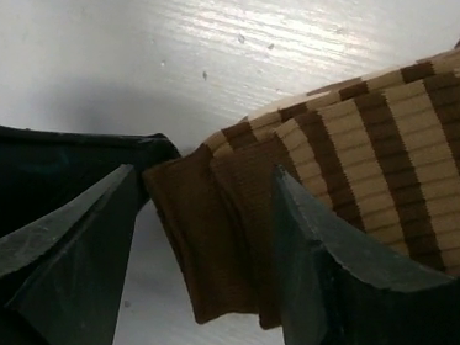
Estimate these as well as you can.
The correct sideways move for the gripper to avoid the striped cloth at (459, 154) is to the left.
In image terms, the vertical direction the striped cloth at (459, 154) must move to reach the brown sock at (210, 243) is down.
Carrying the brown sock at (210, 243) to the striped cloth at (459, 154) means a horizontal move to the right in the frame.
